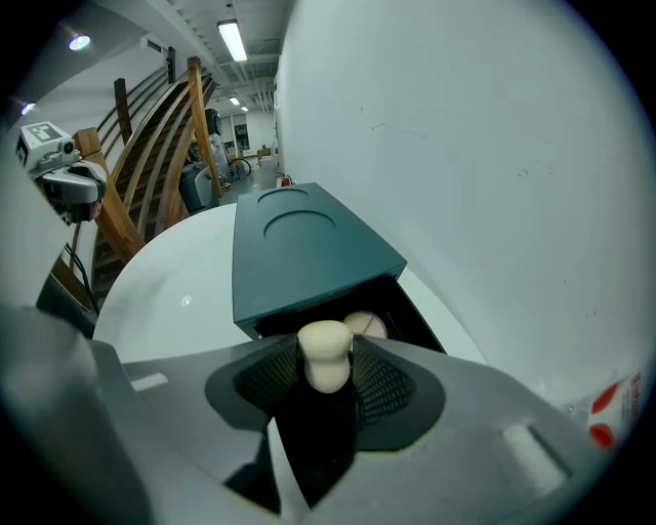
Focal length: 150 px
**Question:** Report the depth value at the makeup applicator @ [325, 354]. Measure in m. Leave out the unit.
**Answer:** 0.107

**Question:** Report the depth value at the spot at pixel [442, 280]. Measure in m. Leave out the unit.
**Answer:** 0.183

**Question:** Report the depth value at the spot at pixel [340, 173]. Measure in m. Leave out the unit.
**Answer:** 0.427

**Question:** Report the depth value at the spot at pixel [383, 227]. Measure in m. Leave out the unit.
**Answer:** 0.294

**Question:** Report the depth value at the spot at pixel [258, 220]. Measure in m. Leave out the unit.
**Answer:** 0.189

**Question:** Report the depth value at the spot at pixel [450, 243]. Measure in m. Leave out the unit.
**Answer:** 0.163

